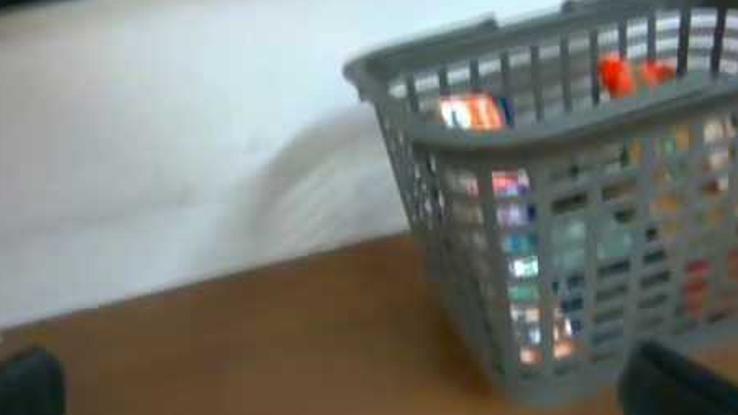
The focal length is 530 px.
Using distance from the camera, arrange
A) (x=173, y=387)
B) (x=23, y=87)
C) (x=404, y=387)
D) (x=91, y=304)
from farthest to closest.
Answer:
1. (x=91, y=304)
2. (x=23, y=87)
3. (x=173, y=387)
4. (x=404, y=387)

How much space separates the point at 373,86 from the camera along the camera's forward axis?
44.7 centimetres

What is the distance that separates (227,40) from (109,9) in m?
0.13

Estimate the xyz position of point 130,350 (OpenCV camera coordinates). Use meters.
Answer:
(-0.285, 0.170, 0.637)

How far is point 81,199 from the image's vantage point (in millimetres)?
670

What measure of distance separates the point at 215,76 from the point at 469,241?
400mm

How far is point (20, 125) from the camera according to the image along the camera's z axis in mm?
621

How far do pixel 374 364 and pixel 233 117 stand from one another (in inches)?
13.41

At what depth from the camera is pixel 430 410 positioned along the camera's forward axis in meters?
0.48

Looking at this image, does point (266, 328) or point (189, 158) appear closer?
point (266, 328)

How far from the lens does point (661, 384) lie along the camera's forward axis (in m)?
0.08

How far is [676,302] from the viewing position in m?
0.42

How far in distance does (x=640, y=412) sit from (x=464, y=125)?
1.444 ft

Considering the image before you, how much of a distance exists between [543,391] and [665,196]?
193 millimetres

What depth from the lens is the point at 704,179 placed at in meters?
0.36

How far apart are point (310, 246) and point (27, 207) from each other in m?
0.36

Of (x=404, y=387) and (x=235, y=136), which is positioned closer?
(x=404, y=387)

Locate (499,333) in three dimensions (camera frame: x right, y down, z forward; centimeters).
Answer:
(10.1, 9.8, 41.8)

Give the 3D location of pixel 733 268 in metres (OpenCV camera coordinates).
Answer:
(0.286, 0.047, 0.420)

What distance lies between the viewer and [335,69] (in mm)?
651

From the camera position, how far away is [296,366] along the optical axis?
564 mm

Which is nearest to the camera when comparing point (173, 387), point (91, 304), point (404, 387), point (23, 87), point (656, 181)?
point (656, 181)

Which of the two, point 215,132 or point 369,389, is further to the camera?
point 215,132
